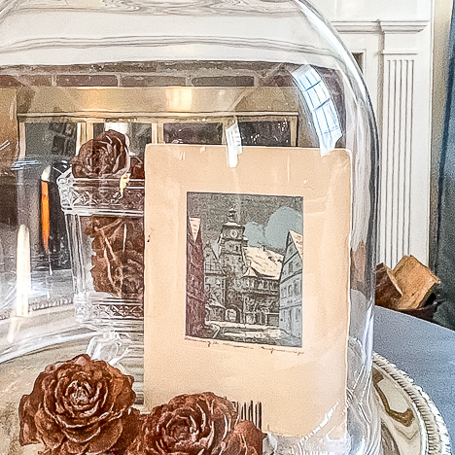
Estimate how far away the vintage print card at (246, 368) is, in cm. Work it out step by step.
Edge pixels: (276, 148), (276, 433)
Real size ≈ 16.5 cm
Apparent size = 433 − 148 = 285 px
Focal length ≈ 780 px
Distance from the camera = focal length × real size ÷ apparent size = 780 × 16.5 ÷ 285 = 45.2 cm
